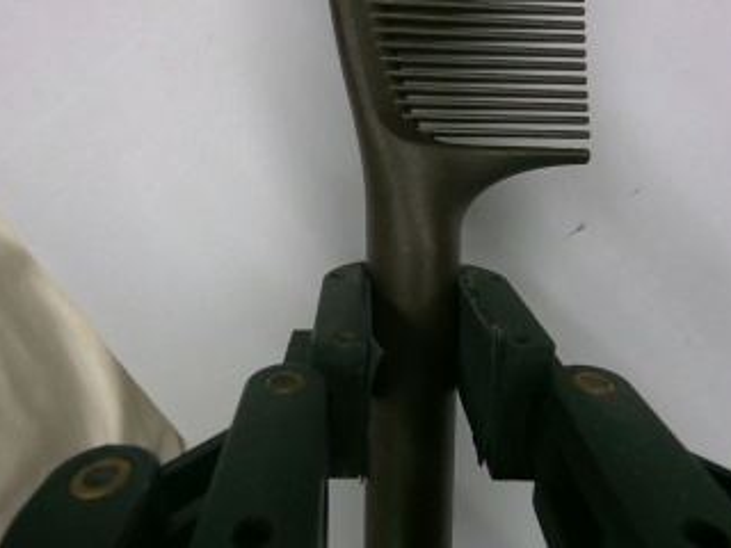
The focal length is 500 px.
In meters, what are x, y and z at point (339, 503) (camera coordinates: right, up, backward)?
(-0.007, -0.057, -0.124)

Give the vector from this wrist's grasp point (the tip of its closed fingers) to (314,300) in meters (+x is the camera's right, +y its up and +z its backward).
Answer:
(-0.023, -0.001, -0.022)

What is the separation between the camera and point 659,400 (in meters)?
0.13

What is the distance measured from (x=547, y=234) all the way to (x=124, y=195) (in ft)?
0.38

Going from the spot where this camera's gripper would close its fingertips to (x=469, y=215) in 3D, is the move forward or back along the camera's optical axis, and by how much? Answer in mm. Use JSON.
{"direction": "forward", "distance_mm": 19}

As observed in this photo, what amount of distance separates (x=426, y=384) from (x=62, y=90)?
5.07 inches

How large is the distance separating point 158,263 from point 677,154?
0.461ft

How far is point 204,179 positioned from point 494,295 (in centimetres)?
8.9

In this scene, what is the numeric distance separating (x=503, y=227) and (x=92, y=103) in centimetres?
11.7

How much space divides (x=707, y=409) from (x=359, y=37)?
126 millimetres

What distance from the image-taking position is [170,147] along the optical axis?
136 millimetres

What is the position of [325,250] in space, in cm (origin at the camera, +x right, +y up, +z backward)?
(-1.1, 0.6, -13.3)

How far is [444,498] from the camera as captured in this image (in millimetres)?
88

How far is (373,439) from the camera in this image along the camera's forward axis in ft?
0.29

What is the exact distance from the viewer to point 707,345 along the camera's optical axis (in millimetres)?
127

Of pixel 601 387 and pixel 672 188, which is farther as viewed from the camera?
pixel 672 188

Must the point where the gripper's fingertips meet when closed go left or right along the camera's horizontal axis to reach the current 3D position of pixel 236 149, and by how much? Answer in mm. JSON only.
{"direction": "left", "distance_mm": 45}

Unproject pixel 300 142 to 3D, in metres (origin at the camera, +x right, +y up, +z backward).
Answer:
(-0.017, 0.035, -0.133)

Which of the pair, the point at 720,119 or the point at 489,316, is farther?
the point at 720,119

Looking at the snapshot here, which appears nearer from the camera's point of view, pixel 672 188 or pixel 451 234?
pixel 451 234

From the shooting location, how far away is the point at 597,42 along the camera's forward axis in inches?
5.04

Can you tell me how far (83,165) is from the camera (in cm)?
13.7

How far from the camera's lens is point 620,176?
0.13 metres

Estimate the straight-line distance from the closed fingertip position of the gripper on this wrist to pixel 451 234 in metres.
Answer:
0.03

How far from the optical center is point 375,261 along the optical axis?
0.08 metres
